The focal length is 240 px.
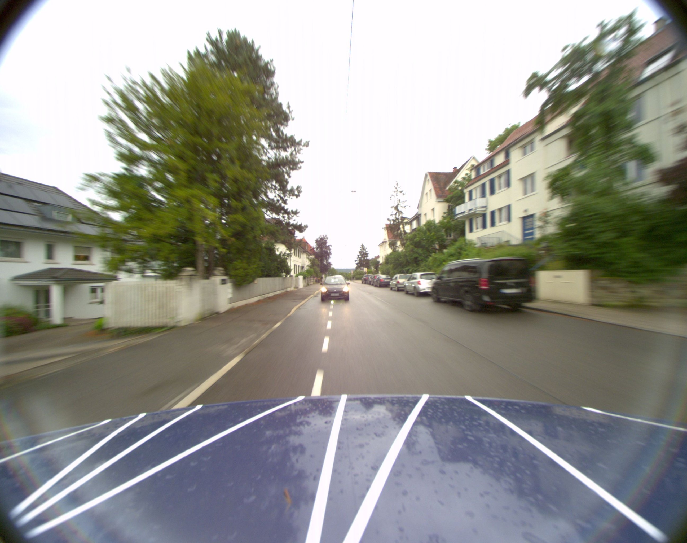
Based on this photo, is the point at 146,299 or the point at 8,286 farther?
the point at 8,286

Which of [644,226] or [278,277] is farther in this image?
[278,277]

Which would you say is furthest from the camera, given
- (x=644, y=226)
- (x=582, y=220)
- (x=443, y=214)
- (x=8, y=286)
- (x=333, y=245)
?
(x=333, y=245)

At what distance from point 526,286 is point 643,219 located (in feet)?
18.7

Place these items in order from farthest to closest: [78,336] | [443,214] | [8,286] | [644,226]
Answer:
[443,214] > [8,286] > [78,336] > [644,226]

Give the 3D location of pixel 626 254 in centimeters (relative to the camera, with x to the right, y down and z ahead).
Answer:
(922, -66, 788)

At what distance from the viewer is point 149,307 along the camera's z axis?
6648 mm

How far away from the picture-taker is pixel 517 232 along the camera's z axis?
18588 mm

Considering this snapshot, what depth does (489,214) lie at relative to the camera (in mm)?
22306

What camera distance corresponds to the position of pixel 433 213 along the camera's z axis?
35137 millimetres

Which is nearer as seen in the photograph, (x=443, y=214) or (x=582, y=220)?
(x=582, y=220)

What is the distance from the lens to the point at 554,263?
10.7 metres

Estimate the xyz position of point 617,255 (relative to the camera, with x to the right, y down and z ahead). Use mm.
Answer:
(9052, -618, 8018)

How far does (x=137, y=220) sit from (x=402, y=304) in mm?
11295

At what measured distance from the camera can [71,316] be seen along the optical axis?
1717 cm

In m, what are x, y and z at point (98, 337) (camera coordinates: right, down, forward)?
(-9.42, 2.39, 9.22)

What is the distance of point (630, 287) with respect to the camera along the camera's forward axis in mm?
7999

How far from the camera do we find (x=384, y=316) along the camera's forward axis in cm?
879

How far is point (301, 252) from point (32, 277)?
35664mm

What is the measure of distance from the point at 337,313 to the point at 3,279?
2016 centimetres

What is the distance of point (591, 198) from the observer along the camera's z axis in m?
8.48

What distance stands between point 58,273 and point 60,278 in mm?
1738

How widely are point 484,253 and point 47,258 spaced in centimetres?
2841
